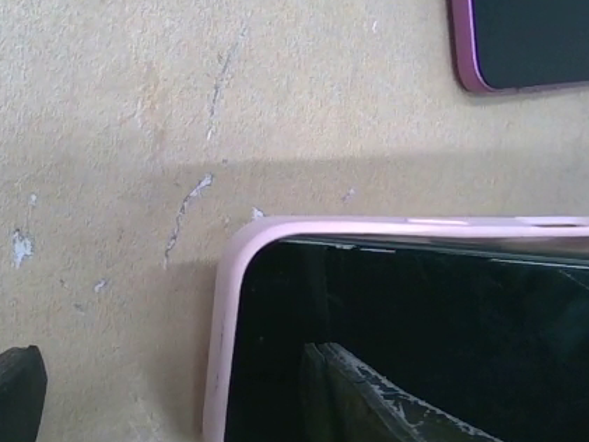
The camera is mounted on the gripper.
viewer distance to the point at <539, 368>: 0.16 m
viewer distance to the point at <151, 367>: 0.16 m
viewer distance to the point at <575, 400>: 0.16 m
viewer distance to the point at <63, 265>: 0.15 m
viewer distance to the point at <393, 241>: 0.15 m
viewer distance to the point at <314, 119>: 0.20 m
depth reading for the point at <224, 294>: 0.14 m
